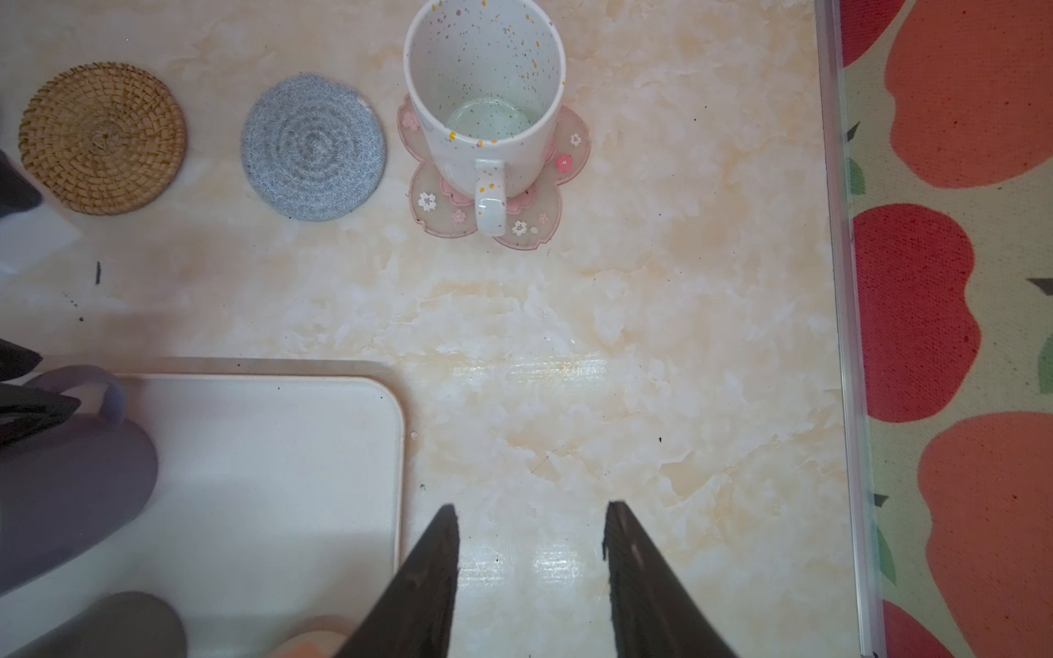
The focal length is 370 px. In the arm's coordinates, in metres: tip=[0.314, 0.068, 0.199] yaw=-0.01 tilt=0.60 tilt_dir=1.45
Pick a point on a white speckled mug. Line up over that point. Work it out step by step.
White speckled mug: pixel (484, 58)
Where the gripper would land: (509, 420)
Error right in the picture: about -0.018 m
Error up in the picture: about 0.232 m
Picture right, in the arm's axes = (cos(yaw), sin(yaw)) = (cos(-0.01), sin(-0.01)) = (1.000, -0.010)
Picture up, in the arm's axes = (-sin(yaw), cos(yaw)) = (0.010, 1.000)
Move = error right * picture right + error up * picture up = -0.018 * (1.000, -0.010) + 0.232 * (0.010, 1.000) = (-0.016, 0.232) m
Goal = tip + move = (0.314, 0.068) + (-0.016, 0.232) = (0.298, 0.300) m
Distance to move = sqrt((-0.016)^2 + 0.232^2) = 0.233 m
Lined up before moving (within 0.02 m)? 0.233 >= 0.02, so no
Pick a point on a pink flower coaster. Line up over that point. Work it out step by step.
Pink flower coaster: pixel (440, 206)
Where the gripper would land: (509, 420)
Error right in the picture: about -0.055 m
Error up in the picture: about 0.154 m
Picture right, in the arm's axes = (cos(yaw), sin(yaw)) = (cos(-0.01), sin(-0.01)) = (1.000, -0.010)
Picture up, in the arm's axes = (-sin(yaw), cos(yaw)) = (0.010, 1.000)
Move = error right * picture right + error up * picture up = -0.055 * (1.000, -0.010) + 0.154 * (0.010, 1.000) = (-0.053, 0.155) m
Goal = tip + move = (0.314, 0.068) + (-0.053, 0.155) = (0.261, 0.223) m
Distance to move = sqrt((-0.053)^2 + 0.155^2) = 0.164 m
Lined up before moving (within 0.02 m)? 0.164 >= 0.02, so no
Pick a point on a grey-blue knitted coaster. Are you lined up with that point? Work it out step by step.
Grey-blue knitted coaster: pixel (312, 138)
Where the gripper would land: (509, 420)
Error right in the picture: about -0.151 m
Error up in the picture: about 0.200 m
Picture right, in the arm's axes = (cos(yaw), sin(yaw)) = (cos(-0.01), sin(-0.01)) = (1.000, -0.010)
Picture up, in the arm's axes = (-sin(yaw), cos(yaw)) = (0.010, 1.000)
Move = error right * picture right + error up * picture up = -0.151 * (1.000, -0.010) + 0.200 * (0.010, 1.000) = (-0.149, 0.202) m
Goal = tip + move = (0.314, 0.068) + (-0.149, 0.202) = (0.165, 0.270) m
Distance to move = sqrt((-0.149)^2 + 0.202^2) = 0.251 m
Lined up (within 0.02 m)? 0.251 >= 0.02, so no
